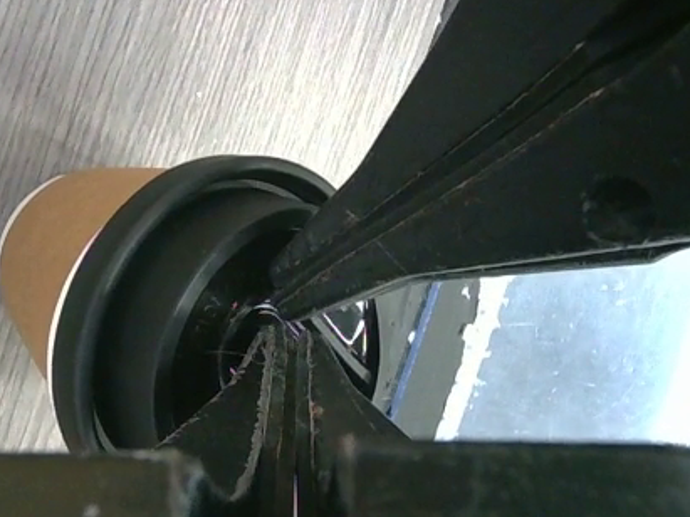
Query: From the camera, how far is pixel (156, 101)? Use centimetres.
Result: 22.7 cm
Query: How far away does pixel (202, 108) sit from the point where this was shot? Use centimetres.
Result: 23.9 cm
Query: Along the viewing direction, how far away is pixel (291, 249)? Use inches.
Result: 5.0 in
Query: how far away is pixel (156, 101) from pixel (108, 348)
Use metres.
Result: 0.124 m
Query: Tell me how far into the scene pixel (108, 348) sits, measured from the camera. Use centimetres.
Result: 12.8 cm
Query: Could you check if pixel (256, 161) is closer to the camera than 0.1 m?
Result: No
